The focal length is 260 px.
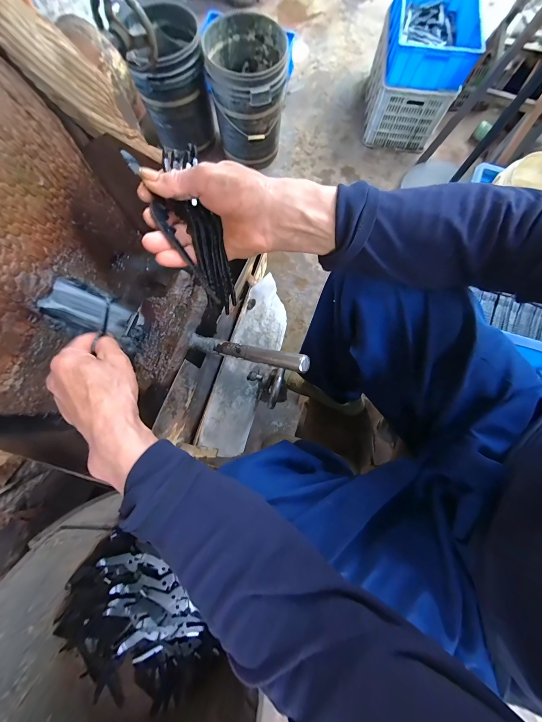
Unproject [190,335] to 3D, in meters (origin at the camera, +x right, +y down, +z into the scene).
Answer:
(-0.112, -0.035, 0.360)

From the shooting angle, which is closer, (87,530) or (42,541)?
(42,541)

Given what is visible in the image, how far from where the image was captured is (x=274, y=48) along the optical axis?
1205mm

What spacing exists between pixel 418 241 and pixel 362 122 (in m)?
1.910

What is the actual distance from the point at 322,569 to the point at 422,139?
2.056 meters

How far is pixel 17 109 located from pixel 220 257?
31.6cm

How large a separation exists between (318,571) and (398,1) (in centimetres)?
224.8

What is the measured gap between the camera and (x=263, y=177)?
224 millimetres

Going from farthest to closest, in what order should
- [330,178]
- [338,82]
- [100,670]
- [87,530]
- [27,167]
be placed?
[338,82]
[330,178]
[100,670]
[87,530]
[27,167]

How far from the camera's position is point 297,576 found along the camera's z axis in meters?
0.186

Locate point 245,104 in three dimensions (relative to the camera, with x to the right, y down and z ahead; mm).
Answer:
(-112, -1133, 1137)

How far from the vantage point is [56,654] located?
42.9 centimetres

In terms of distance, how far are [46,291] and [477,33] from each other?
2.245m

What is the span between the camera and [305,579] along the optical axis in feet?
0.607

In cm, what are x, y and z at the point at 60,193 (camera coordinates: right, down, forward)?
(-32.1, -25.5, 39.2)

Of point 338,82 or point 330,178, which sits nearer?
point 330,178

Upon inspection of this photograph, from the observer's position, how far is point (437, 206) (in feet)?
0.755

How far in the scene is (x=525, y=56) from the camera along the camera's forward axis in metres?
1.310

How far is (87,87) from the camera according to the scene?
1.082ft

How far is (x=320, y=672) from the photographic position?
151 millimetres

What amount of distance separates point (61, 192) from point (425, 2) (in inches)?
79.58

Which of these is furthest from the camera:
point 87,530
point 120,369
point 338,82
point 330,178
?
point 338,82
